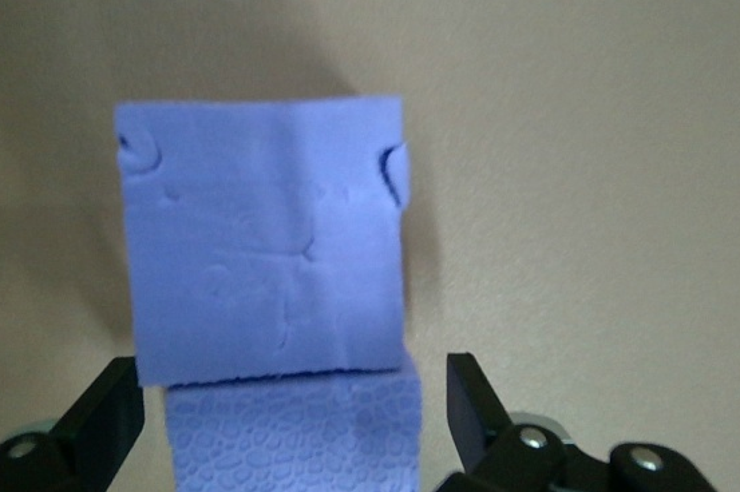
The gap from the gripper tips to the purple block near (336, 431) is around 5 cm.
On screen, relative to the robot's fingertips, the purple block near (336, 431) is lower.
